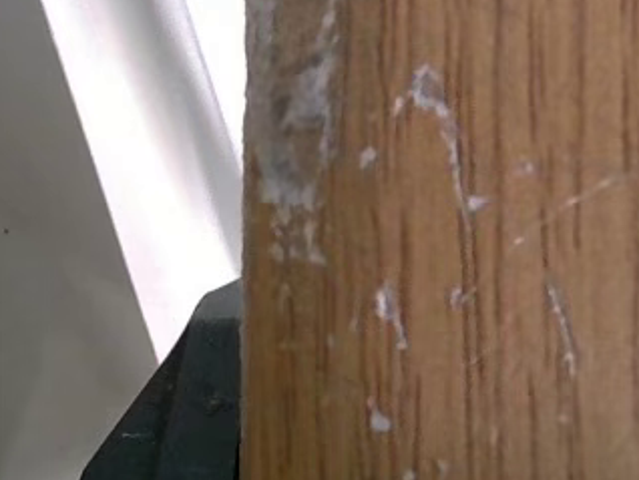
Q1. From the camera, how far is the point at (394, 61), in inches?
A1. 2.3

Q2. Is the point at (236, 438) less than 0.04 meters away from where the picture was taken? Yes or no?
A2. No.

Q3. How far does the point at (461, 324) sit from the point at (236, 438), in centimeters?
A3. 2.5

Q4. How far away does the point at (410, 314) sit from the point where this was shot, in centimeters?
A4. 5.7

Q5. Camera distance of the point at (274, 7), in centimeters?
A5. 6.1

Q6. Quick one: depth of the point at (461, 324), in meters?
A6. 0.055

